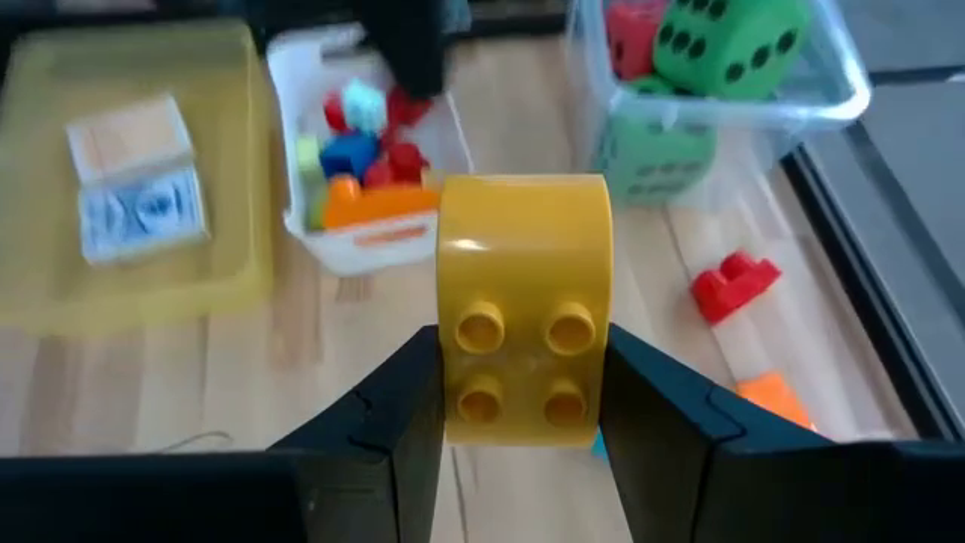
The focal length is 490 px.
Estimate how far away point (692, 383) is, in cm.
7.5
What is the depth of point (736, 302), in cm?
38.5
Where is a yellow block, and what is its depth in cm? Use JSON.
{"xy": [525, 326], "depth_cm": 9.1}
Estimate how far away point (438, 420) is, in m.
0.087
